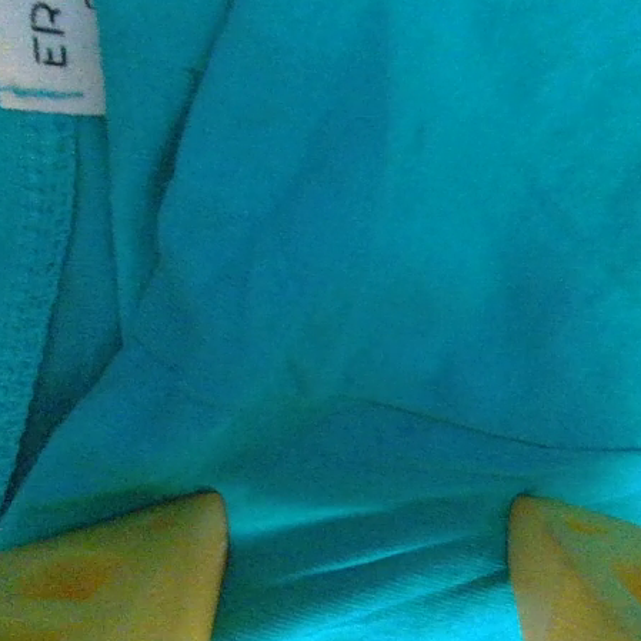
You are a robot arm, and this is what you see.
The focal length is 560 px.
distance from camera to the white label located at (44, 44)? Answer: Around 65 millimetres.
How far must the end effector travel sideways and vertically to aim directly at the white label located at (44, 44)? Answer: You'd go 38 millimetres to the left and 72 millimetres up.
